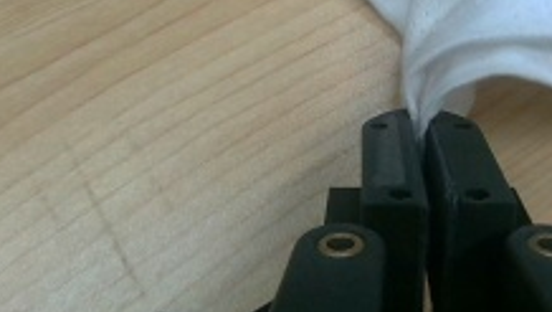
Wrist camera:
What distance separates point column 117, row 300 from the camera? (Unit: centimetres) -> 11.4
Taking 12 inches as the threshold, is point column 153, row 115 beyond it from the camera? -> No.
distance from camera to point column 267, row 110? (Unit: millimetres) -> 129
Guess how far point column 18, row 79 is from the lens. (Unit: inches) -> 5.5
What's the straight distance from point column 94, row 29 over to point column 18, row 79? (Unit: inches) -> 0.8
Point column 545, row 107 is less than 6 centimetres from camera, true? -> No.
